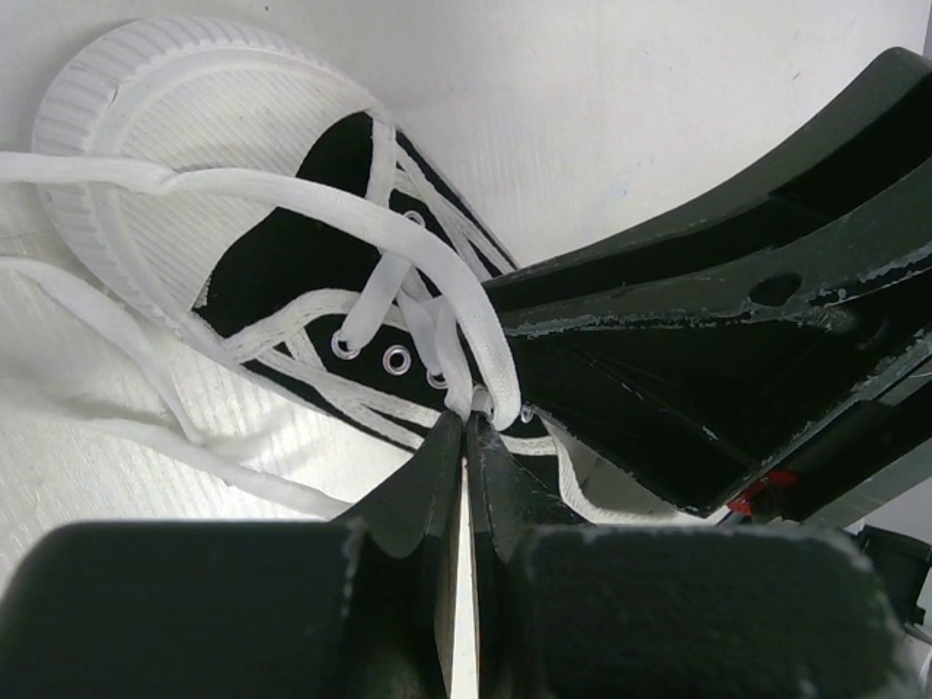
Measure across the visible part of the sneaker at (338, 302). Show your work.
True size ≈ 8.2 cm
Edge pixels: (280, 393), (428, 164)
Size in pixels = √((428 − 280)² + (393 − 164)²) = 273 px
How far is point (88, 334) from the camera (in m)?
0.163
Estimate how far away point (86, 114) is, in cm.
12.3
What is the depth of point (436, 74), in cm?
21.6
